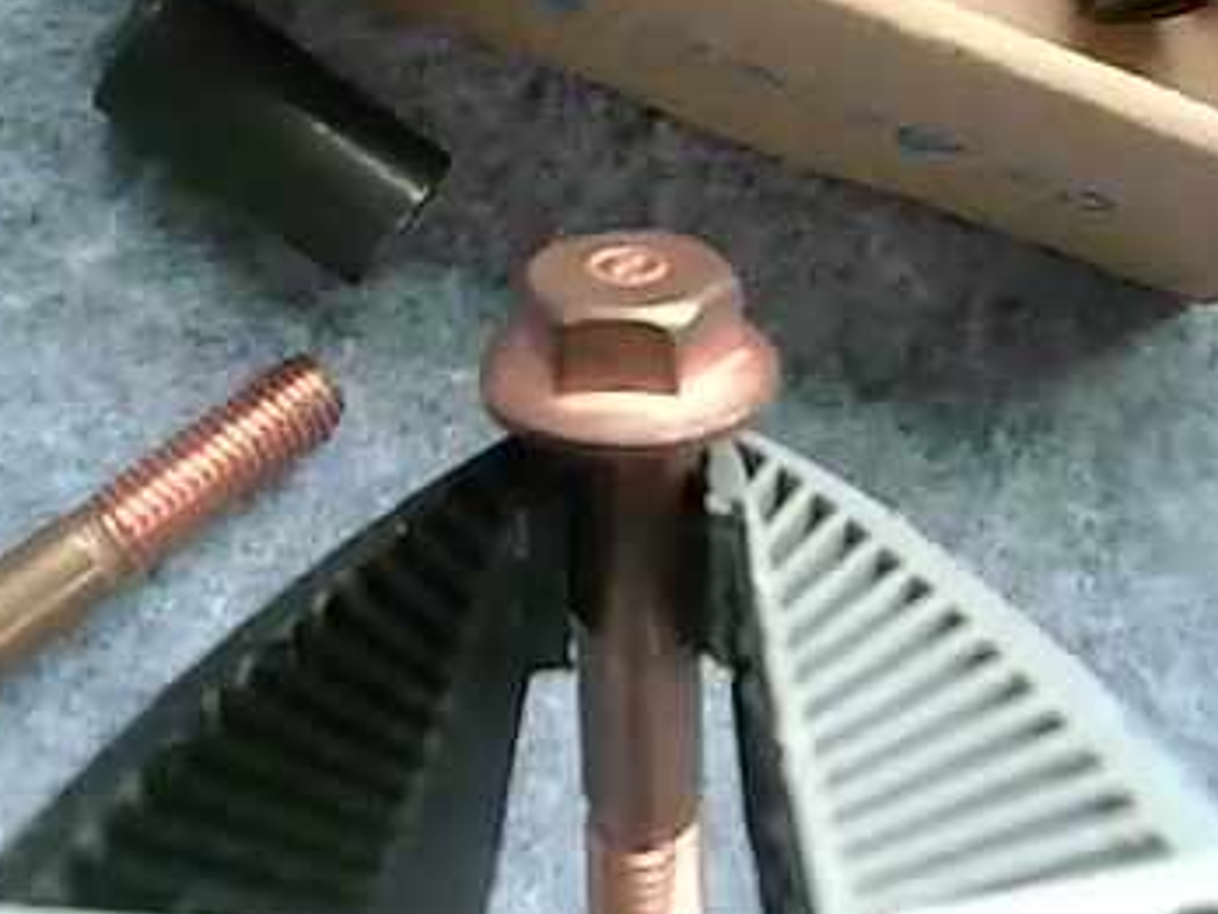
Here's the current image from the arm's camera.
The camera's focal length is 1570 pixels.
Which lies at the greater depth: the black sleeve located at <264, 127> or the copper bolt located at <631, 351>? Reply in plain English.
In terms of distance to the camera, between the black sleeve located at <264, 127> and the copper bolt located at <631, 351> the larger belongs to the black sleeve.

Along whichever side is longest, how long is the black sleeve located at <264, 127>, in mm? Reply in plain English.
From one end to the other, the black sleeve located at <264, 127> is roughly 34mm.

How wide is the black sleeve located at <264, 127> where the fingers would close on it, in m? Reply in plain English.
For the black sleeve located at <264, 127>, the width is 0.018m.

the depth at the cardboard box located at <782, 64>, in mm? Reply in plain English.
The cardboard box located at <782, 64> appears at a camera distance of 165mm.

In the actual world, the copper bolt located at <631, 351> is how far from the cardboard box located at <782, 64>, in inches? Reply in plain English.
The estimated distance from the cardboard box located at <782, 64> to the copper bolt located at <631, 351> is 2.6in.

